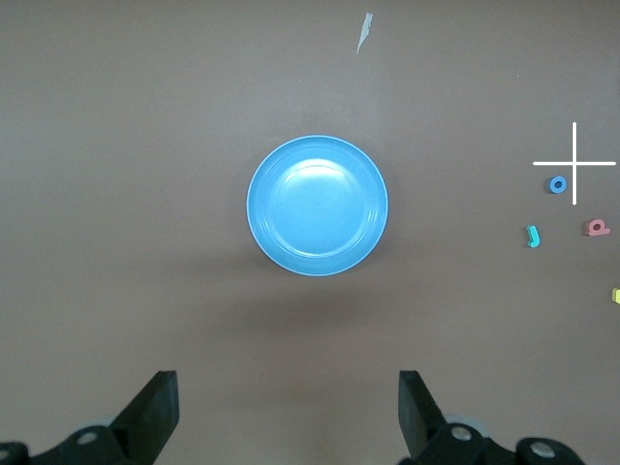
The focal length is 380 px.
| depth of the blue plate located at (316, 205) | 0.54 metres |
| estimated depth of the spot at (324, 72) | 0.52 metres |
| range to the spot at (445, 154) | 0.54 metres |
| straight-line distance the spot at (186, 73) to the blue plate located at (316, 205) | 0.26 metres |
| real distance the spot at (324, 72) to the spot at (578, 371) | 0.62 metres |
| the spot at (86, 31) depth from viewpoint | 0.50 metres |
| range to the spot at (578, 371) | 0.60 metres |
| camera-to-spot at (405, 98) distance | 0.53 metres |
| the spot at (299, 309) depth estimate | 0.57 metres |
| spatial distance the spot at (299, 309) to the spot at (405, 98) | 0.34 metres |
